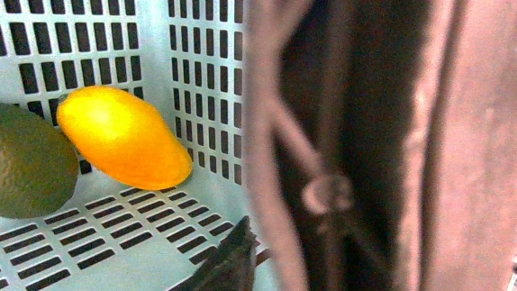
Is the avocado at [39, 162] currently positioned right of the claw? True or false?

false

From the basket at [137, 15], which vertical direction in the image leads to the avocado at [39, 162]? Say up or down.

down

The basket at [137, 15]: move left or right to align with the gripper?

right

